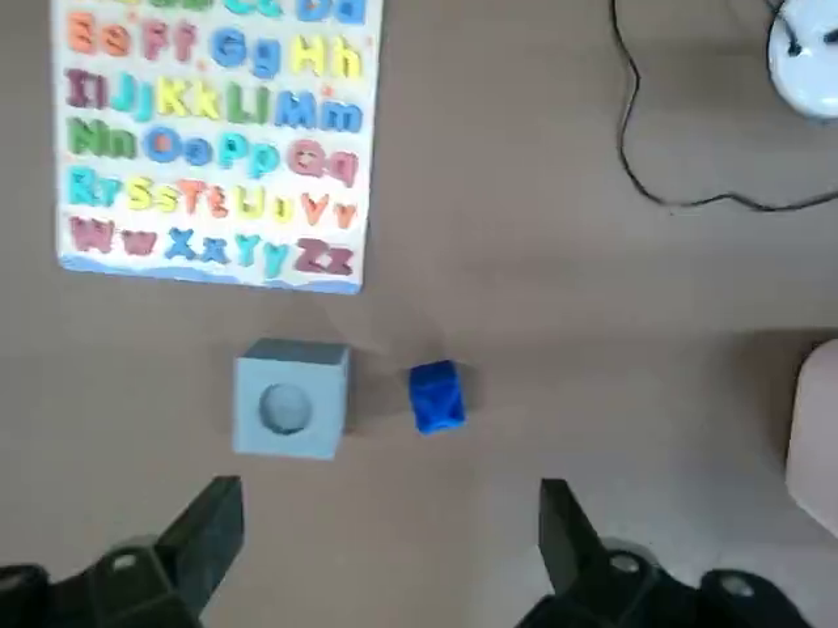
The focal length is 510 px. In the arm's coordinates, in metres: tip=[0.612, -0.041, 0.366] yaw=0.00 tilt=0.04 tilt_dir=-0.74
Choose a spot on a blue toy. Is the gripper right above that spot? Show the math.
Blue toy: pixel (437, 398)
Where the gripper would land: (407, 314)
Error right in the image ≈ 0.027 m
Error up in the image ≈ -0.068 m
Image right, in the arm's axes = (cos(yaw), sin(yaw)) = (cos(0.00), sin(0.00)) = (1.000, 0.000)
Image up, in the arm's axes = (-sin(yaw), cos(yaw)) = (0.000, 1.000)
Move = error right × image right + error up × image up = 0.027 × (1.000, 0.000) + (-0.068) × (0.000, 1.000) = (0.027, -0.068) m
Goal = tip + move = (0.612, -0.041) + (0.027, -0.068) = (0.639, -0.109) m
Distance to move = √(0.027² + (-0.068)²) = 0.073 m
Lined up (within 0.02 m)? 0.073 ≥ 0.02, so no
